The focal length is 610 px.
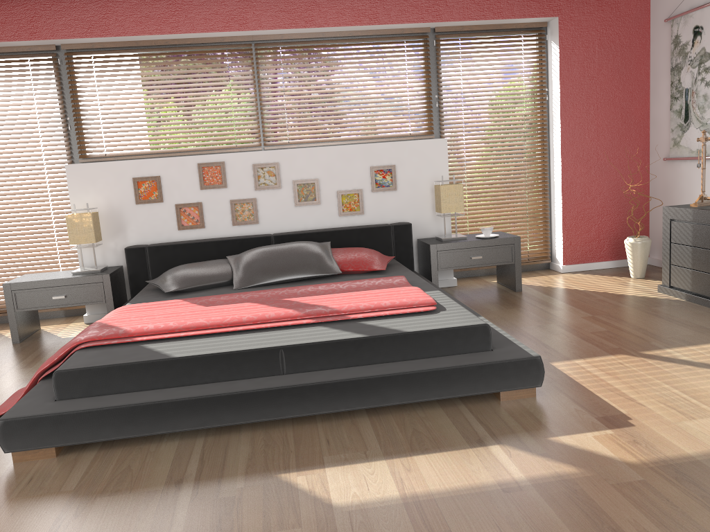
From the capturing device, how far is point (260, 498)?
1.99m

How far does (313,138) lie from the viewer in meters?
5.07

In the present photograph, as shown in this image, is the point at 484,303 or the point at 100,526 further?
the point at 484,303

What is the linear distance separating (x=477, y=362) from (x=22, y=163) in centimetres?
395

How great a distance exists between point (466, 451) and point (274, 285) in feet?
6.82

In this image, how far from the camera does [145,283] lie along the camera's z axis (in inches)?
179

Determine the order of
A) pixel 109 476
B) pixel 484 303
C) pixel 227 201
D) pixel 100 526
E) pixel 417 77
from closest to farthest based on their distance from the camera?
pixel 100 526 < pixel 109 476 < pixel 484 303 < pixel 227 201 < pixel 417 77

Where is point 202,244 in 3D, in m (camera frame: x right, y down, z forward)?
(-1.13, -0.16, 4.55)

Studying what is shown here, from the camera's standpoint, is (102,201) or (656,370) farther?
(102,201)

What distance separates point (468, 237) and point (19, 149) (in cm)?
355

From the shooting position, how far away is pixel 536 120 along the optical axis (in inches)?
207

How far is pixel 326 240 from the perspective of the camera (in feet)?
15.4

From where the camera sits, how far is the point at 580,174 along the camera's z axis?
518 centimetres

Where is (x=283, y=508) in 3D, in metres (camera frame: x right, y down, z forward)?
(-0.22, 0.76, 1.92)

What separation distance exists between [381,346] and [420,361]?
179mm

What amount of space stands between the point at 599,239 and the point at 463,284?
4.19 ft

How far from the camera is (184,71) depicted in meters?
4.80

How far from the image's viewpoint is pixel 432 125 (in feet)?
16.8

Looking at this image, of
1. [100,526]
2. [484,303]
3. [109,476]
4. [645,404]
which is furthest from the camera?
[484,303]

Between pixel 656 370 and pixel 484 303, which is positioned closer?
pixel 656 370

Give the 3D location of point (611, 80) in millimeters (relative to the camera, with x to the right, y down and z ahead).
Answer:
(2125, -1538, 5099)

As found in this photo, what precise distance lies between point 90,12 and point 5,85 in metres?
0.87

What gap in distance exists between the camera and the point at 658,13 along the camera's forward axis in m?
4.96
